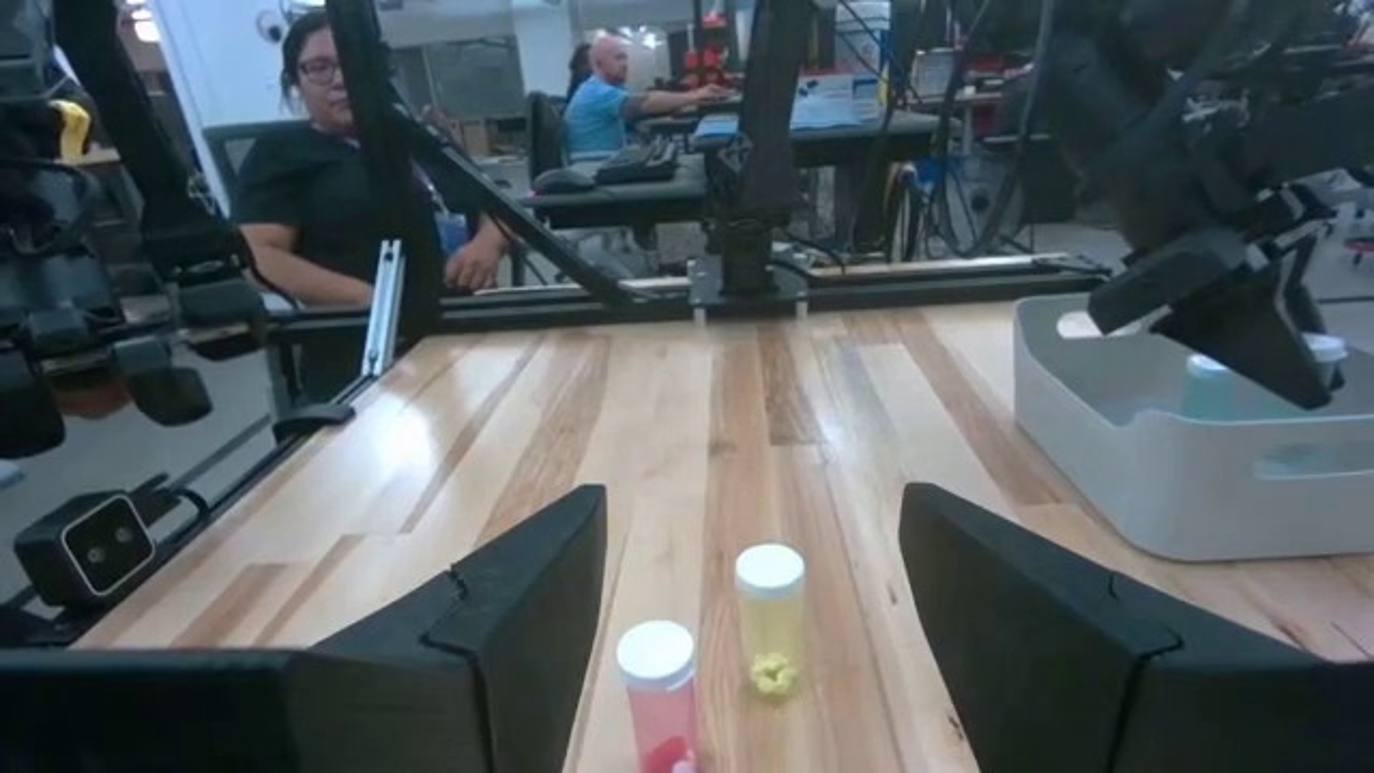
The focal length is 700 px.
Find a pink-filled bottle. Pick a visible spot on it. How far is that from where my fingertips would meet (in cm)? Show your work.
Where the fingertips would meet: at (755, 508), depth ≈ 10.9 cm
Pink-filled bottle: at (655, 651), depth ≈ 23.5 cm
Ahead = object depth − fingertip depth = 23.5 − 10.9 = 12.6 cm
Right of the fingertips ≈ -2.1 cm
Down from the fingertips ≈ 7.0 cm
Total distance = √(ahead² + right² + down²) = √(12.6² + (-2.1)² + 7.0²) = 14.6 cm
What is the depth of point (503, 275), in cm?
81.9
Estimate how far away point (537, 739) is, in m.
0.074
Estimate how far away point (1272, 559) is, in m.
0.342
